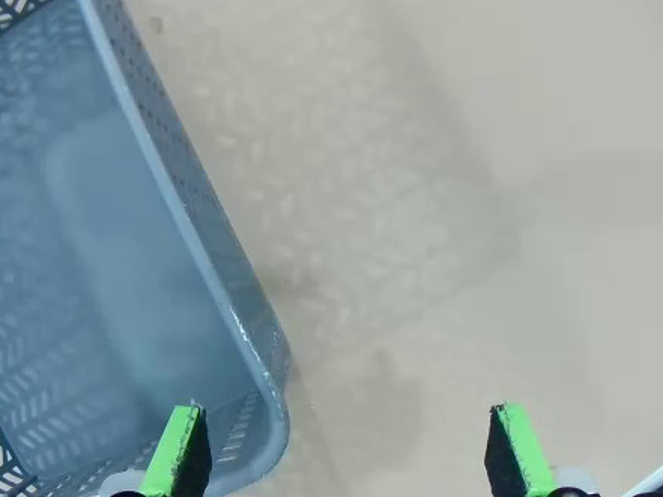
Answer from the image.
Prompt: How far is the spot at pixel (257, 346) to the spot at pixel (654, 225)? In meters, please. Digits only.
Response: 0.255

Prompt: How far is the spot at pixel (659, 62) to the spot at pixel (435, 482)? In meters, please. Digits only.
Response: 0.301

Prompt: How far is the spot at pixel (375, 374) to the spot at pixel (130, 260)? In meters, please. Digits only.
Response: 0.153

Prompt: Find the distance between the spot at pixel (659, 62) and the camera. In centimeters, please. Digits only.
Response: 29.7

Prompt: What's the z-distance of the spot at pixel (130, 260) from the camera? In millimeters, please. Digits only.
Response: 298

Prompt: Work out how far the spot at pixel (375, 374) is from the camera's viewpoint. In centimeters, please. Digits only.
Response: 29.9

